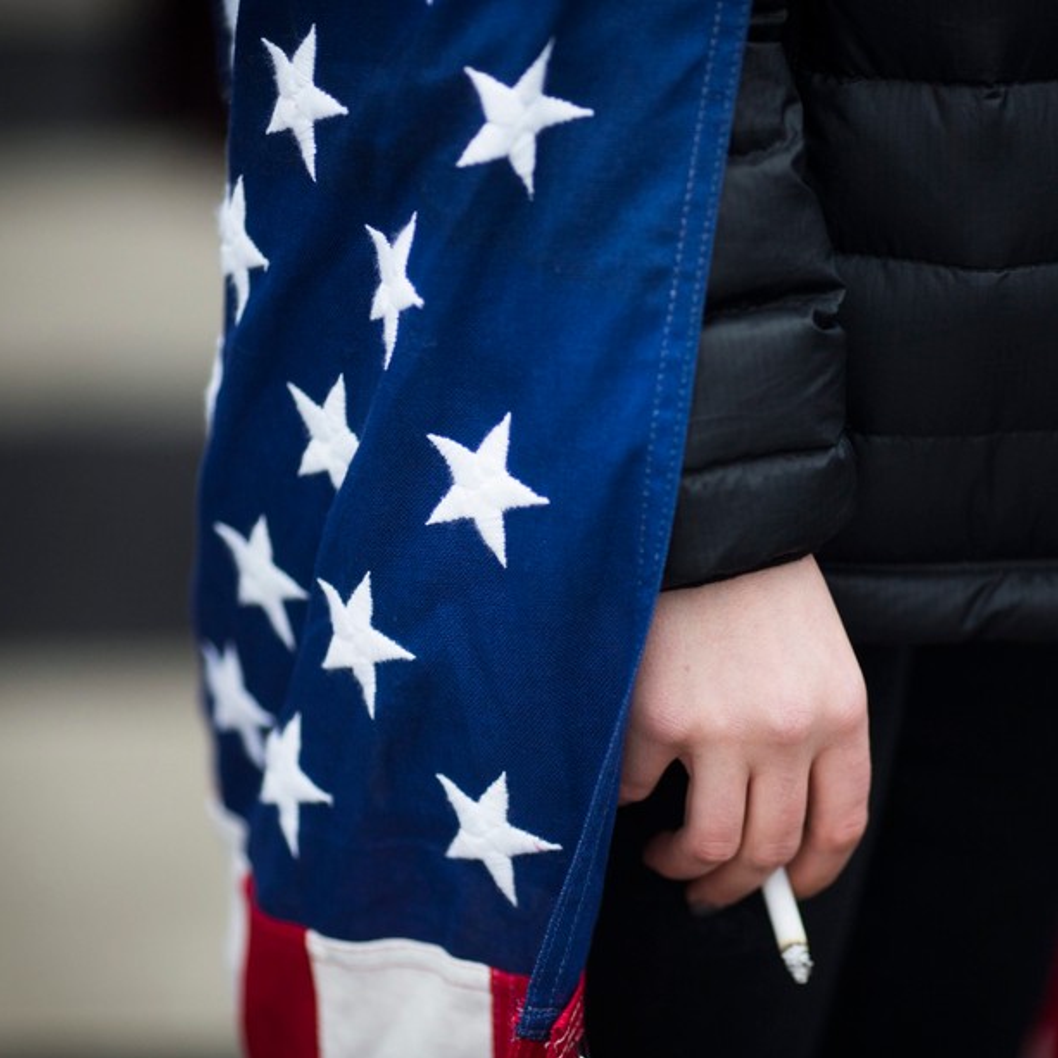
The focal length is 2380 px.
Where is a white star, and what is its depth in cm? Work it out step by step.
Pixel: (516, 118)
Edges: (465, 168), (553, 40)
Size in the image = √((553 − 465)² + (168 − 40)²) = 155 px
Physical size ≈ 4.7 cm
Depth = focal length × physical size / size in the image = 2380 × 4.7 / 155 = 72.2 cm
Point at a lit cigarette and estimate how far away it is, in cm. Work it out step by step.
Pixel: (787, 925)
Edges: (774, 872), (803, 981)
Size in the image = √((803 − 774)² + (981 − 872)²) = 113 px
Physical size ≈ 3.8 cm
Depth = focal length × physical size / size in the image = 2380 × 3.8 / 113 = 80.0 cm
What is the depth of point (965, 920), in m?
0.967
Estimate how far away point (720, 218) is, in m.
0.729
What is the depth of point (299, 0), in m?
0.762
